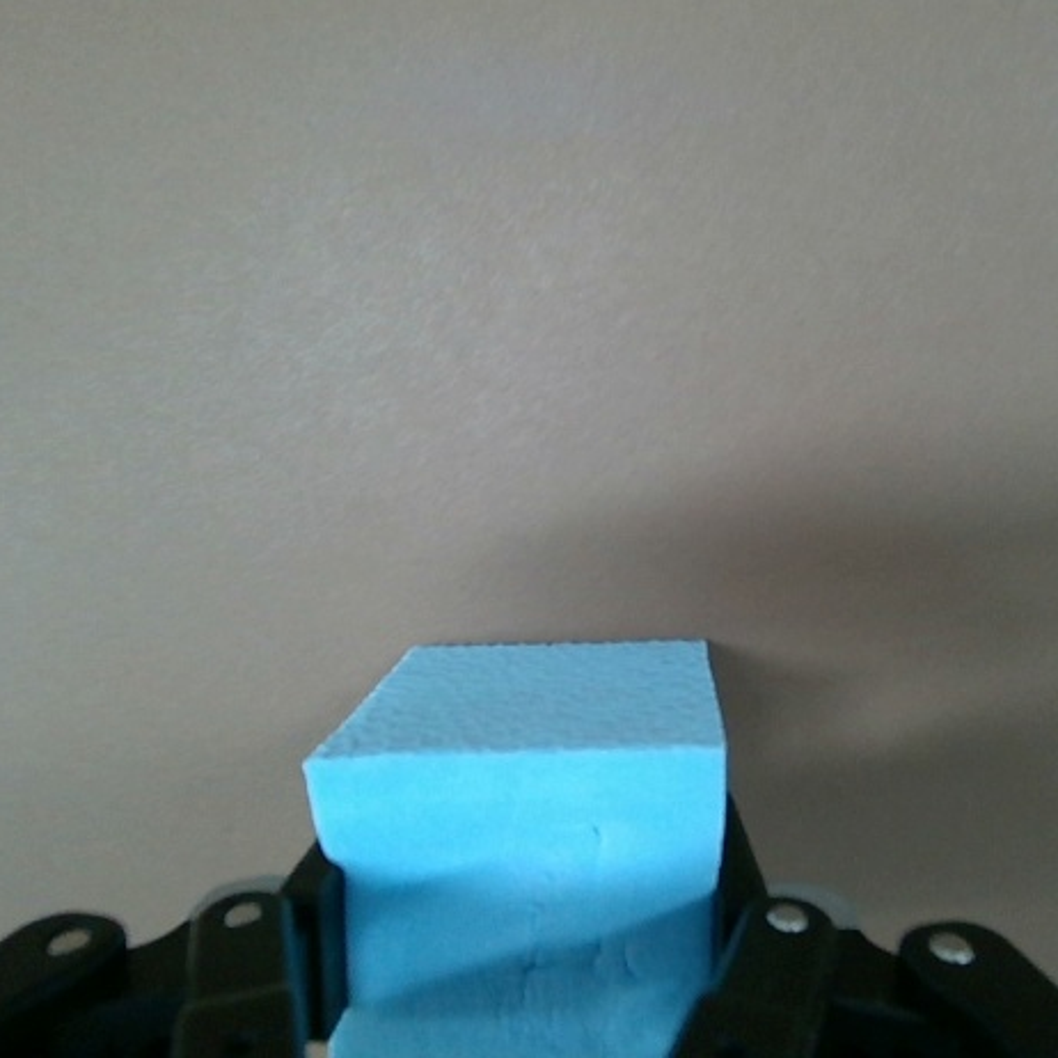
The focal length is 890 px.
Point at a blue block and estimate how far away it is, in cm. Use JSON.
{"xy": [520, 800], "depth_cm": 12.5}
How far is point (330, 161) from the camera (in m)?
0.18
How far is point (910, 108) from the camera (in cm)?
16.6
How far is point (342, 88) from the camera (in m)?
0.17
